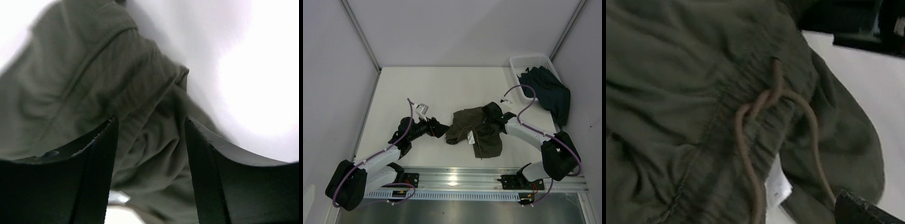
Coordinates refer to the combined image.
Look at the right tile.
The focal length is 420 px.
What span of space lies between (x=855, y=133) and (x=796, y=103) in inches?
4.38

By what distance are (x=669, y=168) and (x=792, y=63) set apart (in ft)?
0.380

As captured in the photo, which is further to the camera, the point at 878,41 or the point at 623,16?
the point at 878,41

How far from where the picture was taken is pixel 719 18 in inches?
10.54

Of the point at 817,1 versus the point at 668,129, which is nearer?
the point at 668,129

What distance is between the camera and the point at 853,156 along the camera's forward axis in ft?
1.237

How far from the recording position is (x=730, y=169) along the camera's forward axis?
0.242 metres

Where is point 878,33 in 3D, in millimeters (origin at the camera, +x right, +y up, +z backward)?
(82, 53, -298)

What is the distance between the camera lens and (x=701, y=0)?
275 millimetres

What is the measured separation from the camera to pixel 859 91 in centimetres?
50.0

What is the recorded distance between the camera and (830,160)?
14.13 inches

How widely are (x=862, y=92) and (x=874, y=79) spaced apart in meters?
0.043

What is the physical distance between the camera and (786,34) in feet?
0.970

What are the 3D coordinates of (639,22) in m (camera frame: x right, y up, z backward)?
(-0.069, 0.053, -0.248)

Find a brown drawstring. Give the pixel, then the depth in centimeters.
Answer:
(755, 186), 23.9 centimeters

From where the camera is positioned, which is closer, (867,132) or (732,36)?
(732,36)

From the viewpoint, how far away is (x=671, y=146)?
23.8 centimetres

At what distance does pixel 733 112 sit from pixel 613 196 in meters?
0.088

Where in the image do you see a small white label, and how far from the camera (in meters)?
(780, 187), 0.303 meters
